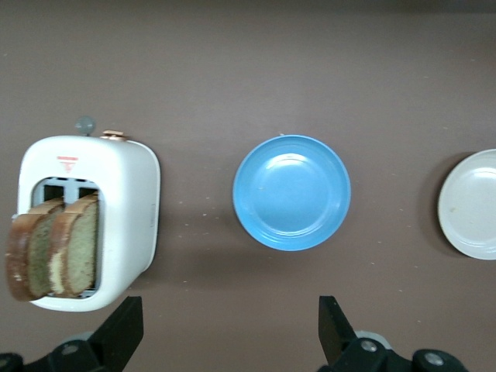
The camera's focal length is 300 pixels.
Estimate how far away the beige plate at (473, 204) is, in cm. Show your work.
True size: about 17.9 cm
Edge pixels: (466, 157), (466, 255)
Apparent size = 255 - 157 = 98 px
Distance = focal length * true size / apparent size = 300 * 17.9 / 98 = 54.8 cm
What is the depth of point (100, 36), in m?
0.497
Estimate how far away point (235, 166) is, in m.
0.528
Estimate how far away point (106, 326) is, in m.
0.118
